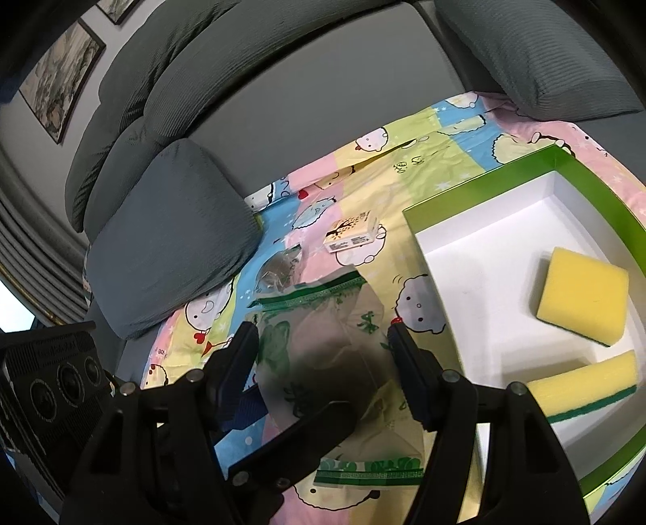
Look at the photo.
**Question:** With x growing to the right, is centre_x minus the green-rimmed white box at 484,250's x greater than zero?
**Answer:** no

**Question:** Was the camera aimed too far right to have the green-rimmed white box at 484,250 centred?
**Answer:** no

